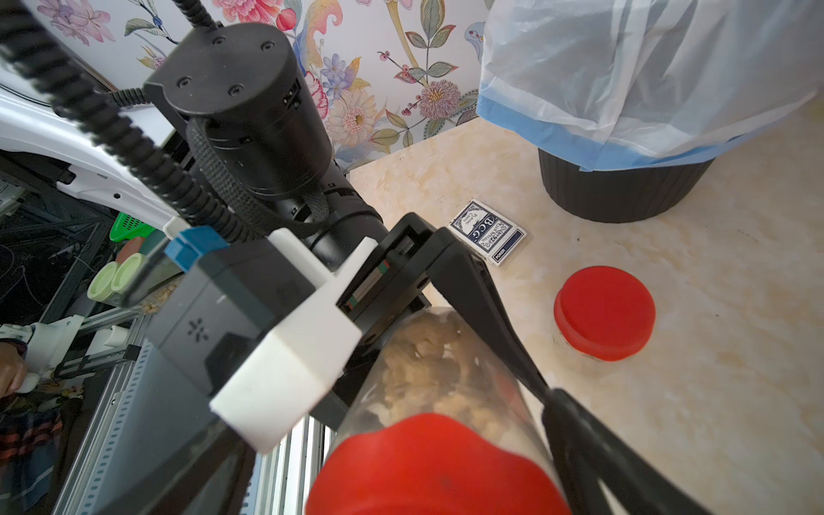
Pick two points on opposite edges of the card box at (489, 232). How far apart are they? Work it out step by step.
Physical size ≈ 10.3 cm
Opposite edges: (461, 210), (512, 250)
Apparent size = sqrt((512 - 461)^2 + (250 - 210)^2) = 65 px
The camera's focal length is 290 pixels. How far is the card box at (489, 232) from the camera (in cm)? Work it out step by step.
Distance = focal length * physical size / apparent size = 290 * 10.3 / 65 = 46.0 cm
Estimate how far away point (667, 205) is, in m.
0.354
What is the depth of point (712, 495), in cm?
25.1
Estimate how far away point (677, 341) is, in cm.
30.7
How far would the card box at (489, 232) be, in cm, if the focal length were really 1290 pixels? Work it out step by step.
Distance = focal length * physical size / apparent size = 1290 * 10.3 / 65 = 204.4 cm
